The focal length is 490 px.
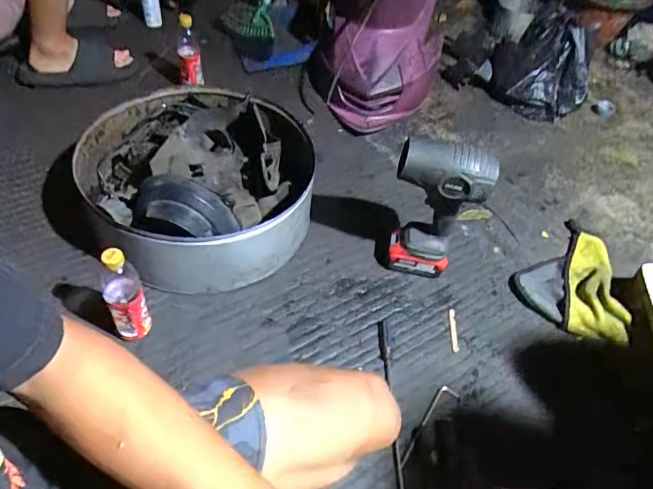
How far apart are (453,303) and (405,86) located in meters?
0.541

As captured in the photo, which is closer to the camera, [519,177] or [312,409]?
[312,409]

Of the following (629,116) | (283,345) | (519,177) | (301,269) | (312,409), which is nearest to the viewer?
(312,409)

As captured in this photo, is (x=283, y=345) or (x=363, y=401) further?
(x=283, y=345)

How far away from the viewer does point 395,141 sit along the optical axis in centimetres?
122.5

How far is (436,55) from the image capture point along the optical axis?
50.83 inches

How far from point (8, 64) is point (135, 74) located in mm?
286

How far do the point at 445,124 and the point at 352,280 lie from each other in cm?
53.3

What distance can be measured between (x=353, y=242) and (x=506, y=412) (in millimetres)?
418

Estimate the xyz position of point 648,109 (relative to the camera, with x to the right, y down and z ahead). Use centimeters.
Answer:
(82.4, -34.6, 125.5)

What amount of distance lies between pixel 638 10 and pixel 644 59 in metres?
0.138

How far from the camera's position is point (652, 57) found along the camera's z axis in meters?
1.408

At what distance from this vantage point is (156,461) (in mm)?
312

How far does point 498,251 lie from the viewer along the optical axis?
1020 mm

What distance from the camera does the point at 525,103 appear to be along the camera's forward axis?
1212 millimetres

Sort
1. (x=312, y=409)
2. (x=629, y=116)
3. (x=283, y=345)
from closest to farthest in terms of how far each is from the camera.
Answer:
(x=312, y=409) < (x=283, y=345) < (x=629, y=116)

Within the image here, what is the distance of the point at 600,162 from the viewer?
111.1 centimetres

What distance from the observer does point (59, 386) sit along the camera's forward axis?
32.2cm

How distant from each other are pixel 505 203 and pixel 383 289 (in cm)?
35.9

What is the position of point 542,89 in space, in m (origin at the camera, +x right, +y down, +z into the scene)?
(0.527, -0.379, 1.195)

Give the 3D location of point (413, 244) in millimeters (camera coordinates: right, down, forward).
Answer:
(163, -1, 920)

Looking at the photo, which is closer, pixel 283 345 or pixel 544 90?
pixel 283 345

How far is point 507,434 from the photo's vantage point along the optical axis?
777 mm
